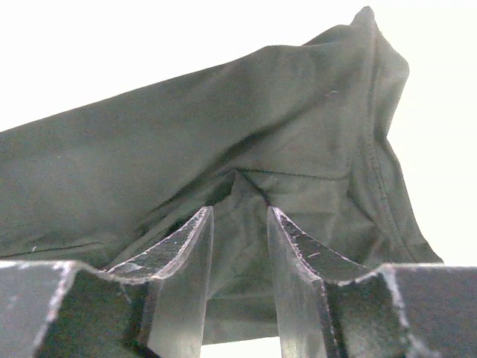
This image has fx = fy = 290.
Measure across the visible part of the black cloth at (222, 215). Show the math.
True size ≈ 24.2 cm
Opposite edges: (175, 78), (264, 336)
Size in the image = √((264 - 175)² + (336 - 78)²) = 273 px
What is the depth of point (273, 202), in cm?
20.9
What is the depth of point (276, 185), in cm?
20.4
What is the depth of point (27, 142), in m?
0.254
